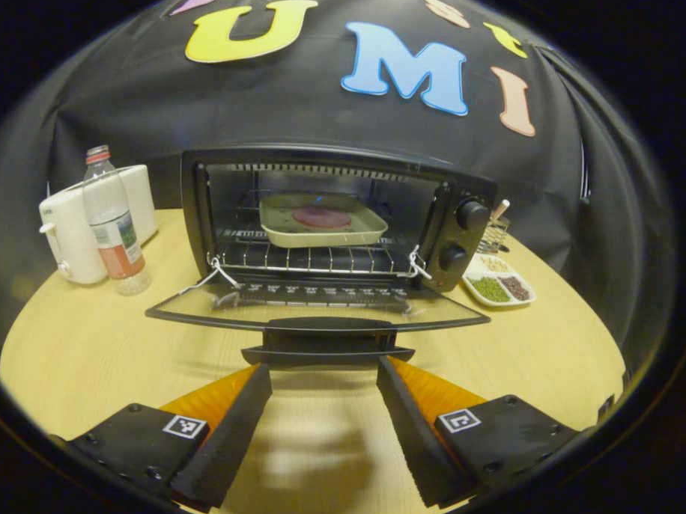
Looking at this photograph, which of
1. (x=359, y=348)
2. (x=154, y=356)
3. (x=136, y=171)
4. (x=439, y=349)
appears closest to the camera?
(x=359, y=348)

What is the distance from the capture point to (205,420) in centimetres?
6.6

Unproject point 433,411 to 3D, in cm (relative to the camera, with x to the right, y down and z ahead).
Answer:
(4.3, 7.7, 7.9)

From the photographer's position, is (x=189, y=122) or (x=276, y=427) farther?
(x=189, y=122)

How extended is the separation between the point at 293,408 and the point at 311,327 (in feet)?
0.371

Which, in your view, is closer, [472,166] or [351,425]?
[351,425]

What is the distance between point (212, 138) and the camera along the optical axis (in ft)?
1.437

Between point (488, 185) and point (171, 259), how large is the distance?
0.497 m

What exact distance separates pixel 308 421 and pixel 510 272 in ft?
1.573

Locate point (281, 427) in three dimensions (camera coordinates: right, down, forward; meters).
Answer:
(-0.048, 0.172, 0.155)

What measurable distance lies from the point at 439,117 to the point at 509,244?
452 mm

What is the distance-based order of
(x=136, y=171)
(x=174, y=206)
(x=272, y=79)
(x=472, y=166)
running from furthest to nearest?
(x=472, y=166)
(x=174, y=206)
(x=272, y=79)
(x=136, y=171)

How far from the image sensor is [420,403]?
88 mm

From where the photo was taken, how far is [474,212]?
0.792 feet

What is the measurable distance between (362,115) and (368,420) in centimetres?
63.0

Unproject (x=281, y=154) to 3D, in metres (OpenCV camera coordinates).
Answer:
(-0.055, -0.108, 0.197)

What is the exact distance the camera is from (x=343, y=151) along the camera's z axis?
205 mm

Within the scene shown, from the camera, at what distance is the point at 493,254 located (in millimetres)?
493

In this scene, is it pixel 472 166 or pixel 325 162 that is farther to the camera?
pixel 472 166

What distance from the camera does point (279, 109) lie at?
0.438m

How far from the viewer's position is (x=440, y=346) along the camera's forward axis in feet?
0.868

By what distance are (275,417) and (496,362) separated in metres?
0.278

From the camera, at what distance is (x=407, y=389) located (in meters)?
0.103
